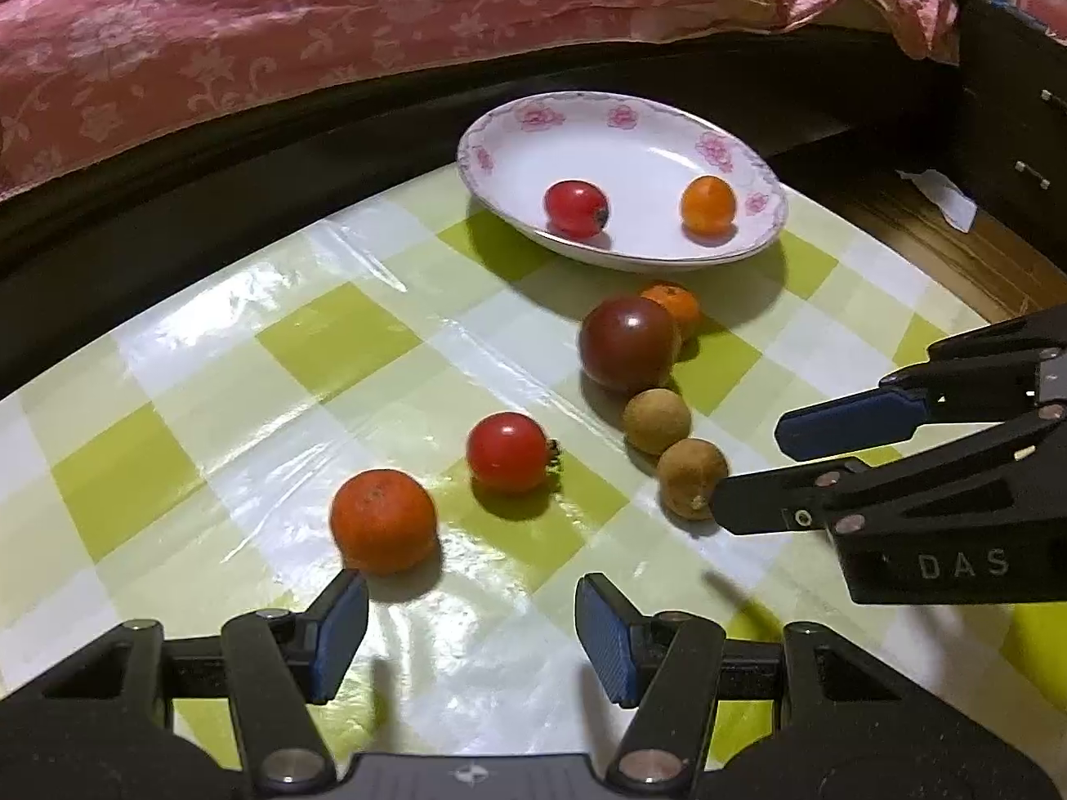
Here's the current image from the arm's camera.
**Question:** Relative to the white flowered plate at (640, 150), where is the red tomato at (508, 449) along the camera's left/right, up/down and forward/back axes?
**Answer:** 3.8 inches left, 7.5 inches down, 5.7 inches back

**Question:** Considering the gripper fingers open to 2 inches, is the red tomato at (508, 449) too wide to fit between them?
**Answer:** no

